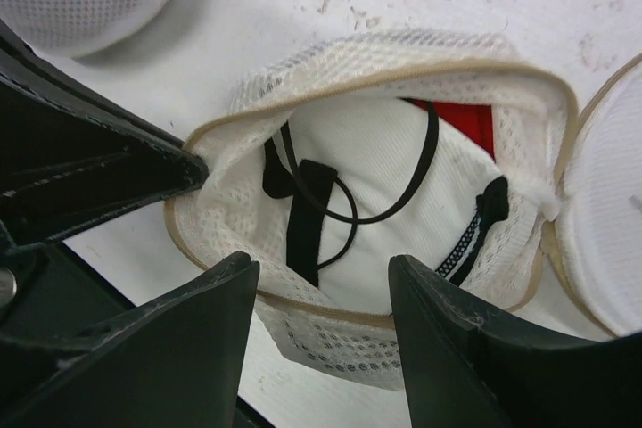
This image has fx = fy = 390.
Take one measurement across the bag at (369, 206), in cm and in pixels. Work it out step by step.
Real span ~ 14.0 cm
Edge pixels: (258, 315), (518, 62)
Span in the image = sqrt((518 - 258)**2 + (315 - 62)**2) = 363 px
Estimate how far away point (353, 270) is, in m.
0.20
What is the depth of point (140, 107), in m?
0.30
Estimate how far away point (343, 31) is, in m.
0.27
